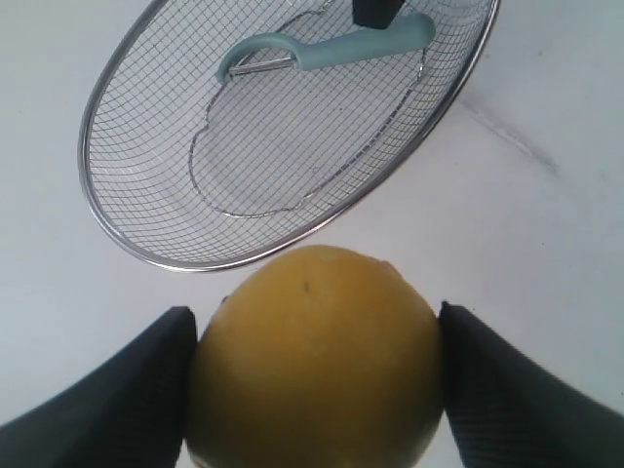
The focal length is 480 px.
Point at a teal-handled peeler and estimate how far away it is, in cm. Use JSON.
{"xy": [336, 54], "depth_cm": 35.8}
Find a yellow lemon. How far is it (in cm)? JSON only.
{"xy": [316, 361], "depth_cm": 9.0}
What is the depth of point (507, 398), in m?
0.081
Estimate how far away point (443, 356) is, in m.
0.109
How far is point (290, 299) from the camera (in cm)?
9.7
